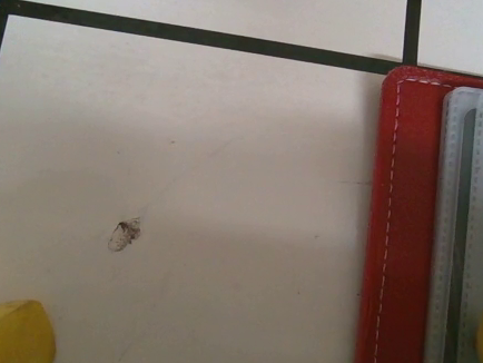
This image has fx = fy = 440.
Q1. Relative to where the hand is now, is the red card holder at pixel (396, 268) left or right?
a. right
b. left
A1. a. right

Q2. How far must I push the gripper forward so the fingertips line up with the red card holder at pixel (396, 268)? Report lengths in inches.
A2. 0.4 inches

